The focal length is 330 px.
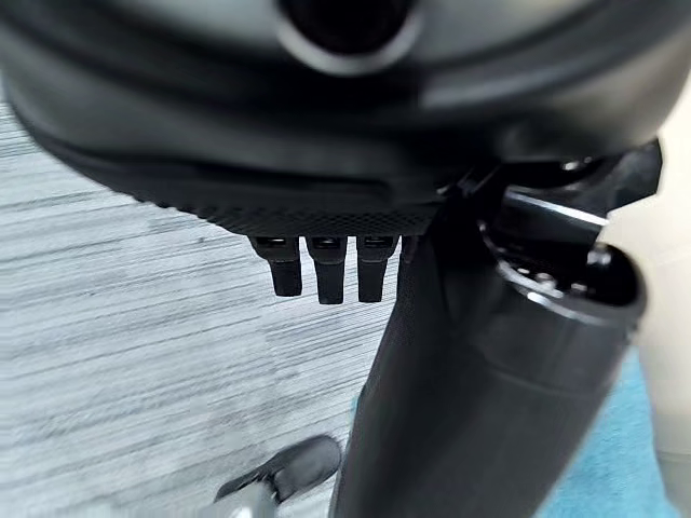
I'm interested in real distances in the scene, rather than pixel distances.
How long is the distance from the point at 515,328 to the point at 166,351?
0.633m

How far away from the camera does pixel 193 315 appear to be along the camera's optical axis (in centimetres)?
57.8

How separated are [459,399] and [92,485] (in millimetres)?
702

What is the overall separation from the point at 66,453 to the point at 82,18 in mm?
721

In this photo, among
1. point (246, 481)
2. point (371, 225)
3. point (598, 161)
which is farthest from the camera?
point (246, 481)

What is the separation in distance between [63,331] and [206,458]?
1.063 ft

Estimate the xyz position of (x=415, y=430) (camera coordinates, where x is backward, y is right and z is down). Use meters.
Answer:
(-0.072, 0.012, 0.035)

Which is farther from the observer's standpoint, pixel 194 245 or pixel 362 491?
pixel 194 245

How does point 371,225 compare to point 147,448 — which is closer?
point 371,225

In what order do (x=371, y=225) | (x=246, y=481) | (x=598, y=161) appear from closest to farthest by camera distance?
(x=598, y=161) → (x=371, y=225) → (x=246, y=481)

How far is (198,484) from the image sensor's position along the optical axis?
52.5 centimetres

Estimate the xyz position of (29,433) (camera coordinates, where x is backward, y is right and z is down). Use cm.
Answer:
(-51.6, -53.3, 26.0)

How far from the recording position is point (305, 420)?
567mm

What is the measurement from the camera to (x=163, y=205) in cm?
6.8

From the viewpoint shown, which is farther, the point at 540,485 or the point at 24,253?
the point at 24,253

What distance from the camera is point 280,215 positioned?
0.076 m

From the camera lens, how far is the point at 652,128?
0.059m

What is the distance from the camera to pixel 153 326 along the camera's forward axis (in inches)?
22.35

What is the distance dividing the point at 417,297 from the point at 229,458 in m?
0.603

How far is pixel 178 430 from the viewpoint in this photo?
0.537 m

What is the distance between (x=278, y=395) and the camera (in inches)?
22.37

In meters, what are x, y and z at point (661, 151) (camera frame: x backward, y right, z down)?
(-0.063, 0.058, -0.023)

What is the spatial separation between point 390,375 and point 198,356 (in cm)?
58.0
